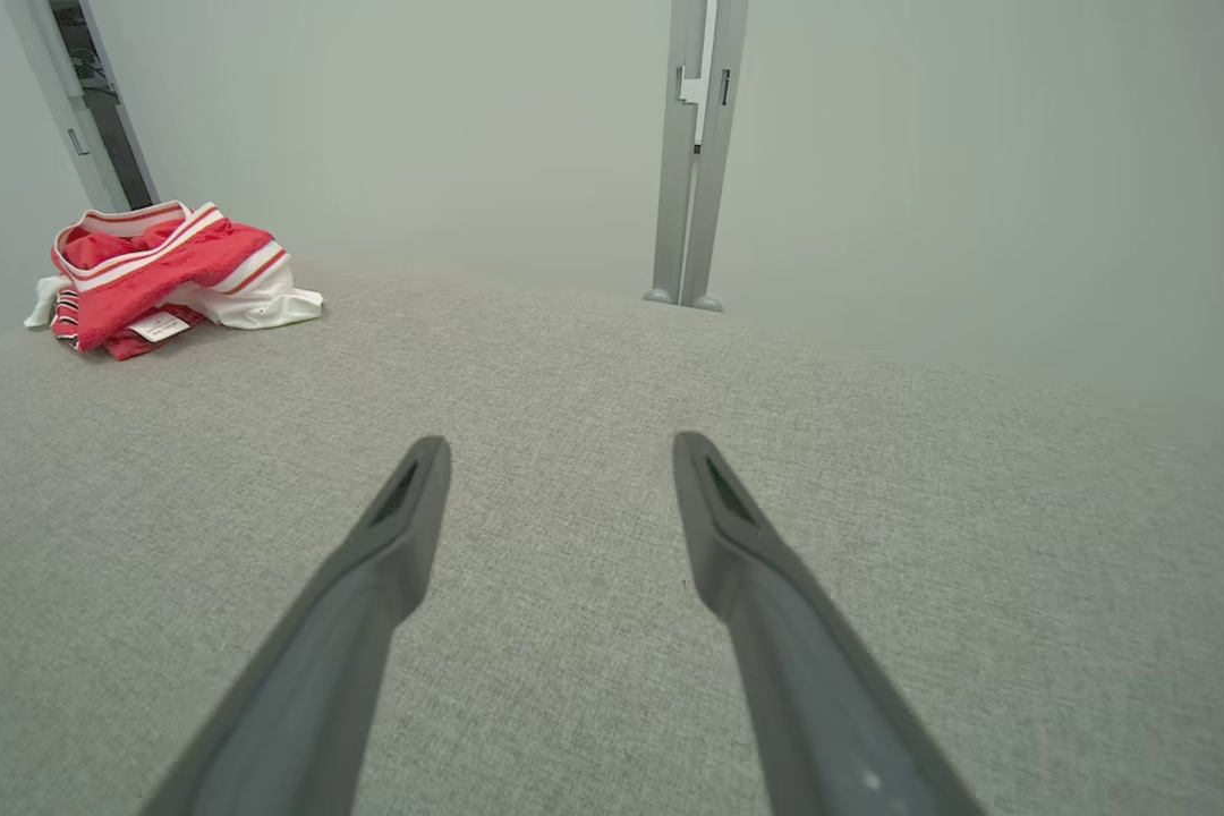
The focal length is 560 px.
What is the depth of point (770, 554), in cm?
7.7
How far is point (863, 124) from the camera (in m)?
0.57
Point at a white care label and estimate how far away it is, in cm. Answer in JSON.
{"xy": [155, 326], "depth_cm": 37.3}
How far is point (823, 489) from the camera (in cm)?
24.4
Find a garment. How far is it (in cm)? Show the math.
Position in the image: (164, 253)
Edge pixels: (70, 283), (288, 255)
Apparent span = √((288 - 70)² + (283 - 255)²) = 220 px
Real span ≈ 16.6 cm
Depth = focal length × real span / apparent span = 560 × 16.6 / 220 = 42.3 cm
